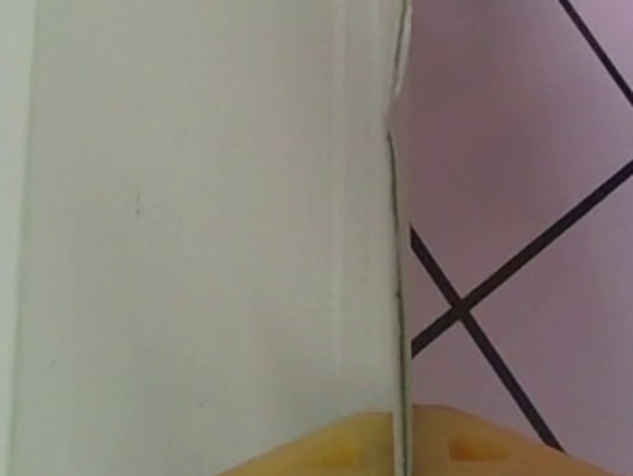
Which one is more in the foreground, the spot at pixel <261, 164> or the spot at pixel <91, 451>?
the spot at pixel <261, 164>

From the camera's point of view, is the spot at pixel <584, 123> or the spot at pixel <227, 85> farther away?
the spot at pixel <584, 123>

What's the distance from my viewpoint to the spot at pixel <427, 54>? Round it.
25 cm

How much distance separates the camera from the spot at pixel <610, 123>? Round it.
27 cm

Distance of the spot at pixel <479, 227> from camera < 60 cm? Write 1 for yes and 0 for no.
1

